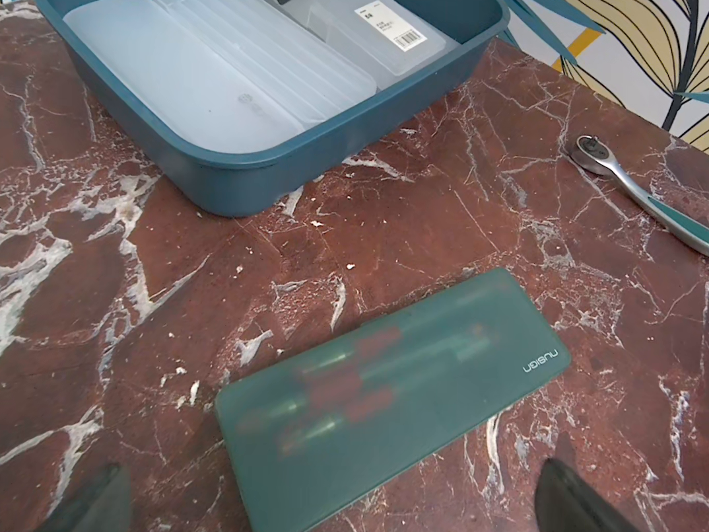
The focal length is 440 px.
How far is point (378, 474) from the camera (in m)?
0.21
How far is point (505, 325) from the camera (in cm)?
26.8
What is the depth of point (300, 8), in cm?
38.8
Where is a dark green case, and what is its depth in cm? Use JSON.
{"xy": [329, 421], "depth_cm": 22.2}
